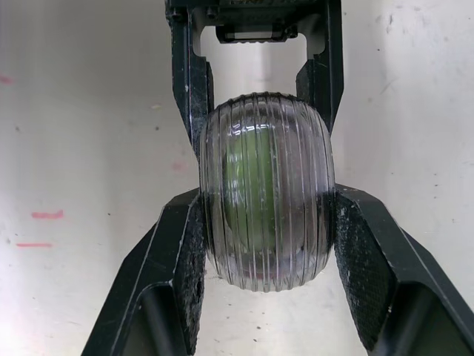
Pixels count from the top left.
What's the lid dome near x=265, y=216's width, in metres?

0.042 metres

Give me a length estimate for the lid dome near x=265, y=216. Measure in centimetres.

6.5 centimetres

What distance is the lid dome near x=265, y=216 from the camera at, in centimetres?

8.4 centimetres

